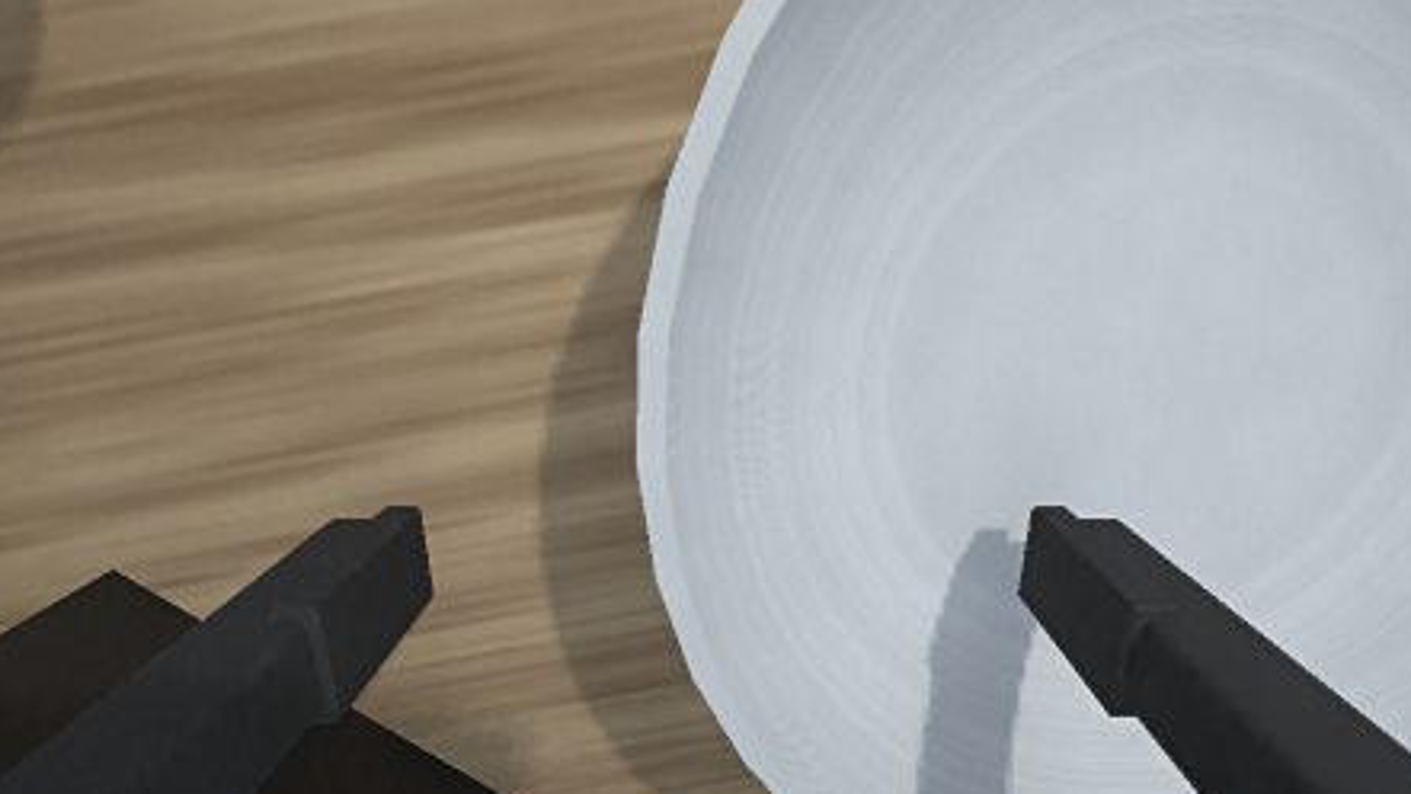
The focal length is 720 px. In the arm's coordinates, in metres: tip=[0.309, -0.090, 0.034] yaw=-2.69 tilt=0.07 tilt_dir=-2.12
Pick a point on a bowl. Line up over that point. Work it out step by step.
Bowl: pixel (1127, 312)
Spot straight below the gripper: (724, 524)
Error right in the picture ≈ 0.062 m
Error up in the picture ≈ 0.036 m
Picture right, in the arm's axes = (cos(yaw), sin(yaw)) = (cos(-2.69), sin(-2.69)) = (-0.900, -0.436)
Picture up, in the arm's axes = (-sin(yaw), cos(yaw)) = (0.436, -0.900)
Move = error right × picture right + error up × picture up = 0.062 × (-0.900, -0.436) + 0.036 × (0.436, -0.900) = (-0.040, -0.059) m
Target = tip + move = (0.309, -0.090) + (-0.040, -0.059) = (0.269, -0.149) m
Length of the move = √((-0.040)² + (-0.059)²) = 0.071 m
Lined up before moving (within 0.02 m)? 0.071 ≥ 0.02, so no
